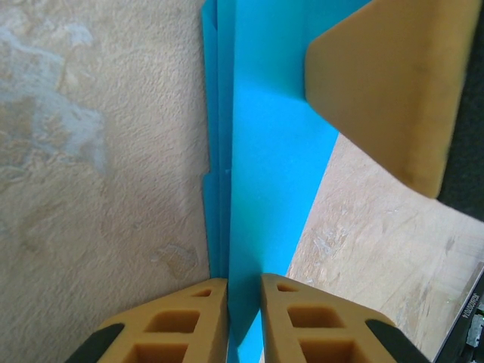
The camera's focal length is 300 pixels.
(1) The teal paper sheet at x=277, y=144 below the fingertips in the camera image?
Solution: No.
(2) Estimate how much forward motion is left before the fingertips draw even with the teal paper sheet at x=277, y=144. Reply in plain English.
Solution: That'd be 0.4 in.
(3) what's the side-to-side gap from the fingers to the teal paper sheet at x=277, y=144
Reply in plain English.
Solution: Roughly 0.4 in right.
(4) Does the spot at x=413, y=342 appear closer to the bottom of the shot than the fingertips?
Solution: Yes.
